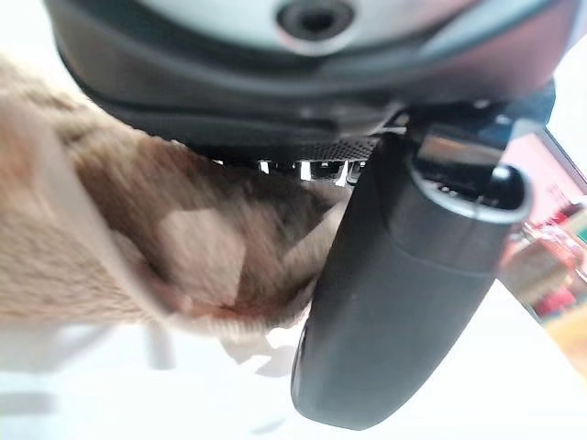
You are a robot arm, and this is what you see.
Looking at this photo, is the spot at pixel <192, 81> or the spot at pixel <124, 262> farther from where the picture was taken? Answer: The spot at pixel <124, 262>
Let me check the distance from the spot at pixel <124, 262> to the spot at pixel <185, 154>. Answer: About 0.036 meters
Depth reading at the spot at pixel <111, 254>? Answer: About 0.078 meters
depth of the spot at pixel <110, 233> Answer: About 0.078 meters
